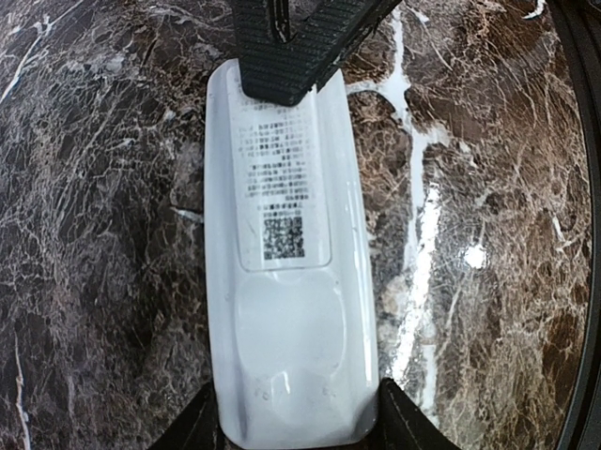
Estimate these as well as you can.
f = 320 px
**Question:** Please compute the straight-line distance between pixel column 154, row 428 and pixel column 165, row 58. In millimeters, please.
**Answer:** about 155 mm

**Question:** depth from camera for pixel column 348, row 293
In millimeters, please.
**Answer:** about 84 mm

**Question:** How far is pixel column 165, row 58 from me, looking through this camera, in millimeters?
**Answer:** about 128 mm

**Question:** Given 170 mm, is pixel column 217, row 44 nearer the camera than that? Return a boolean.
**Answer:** true

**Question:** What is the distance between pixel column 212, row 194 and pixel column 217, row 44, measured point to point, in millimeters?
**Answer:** about 84 mm

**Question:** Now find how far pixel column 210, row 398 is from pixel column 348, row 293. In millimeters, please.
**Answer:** about 50 mm

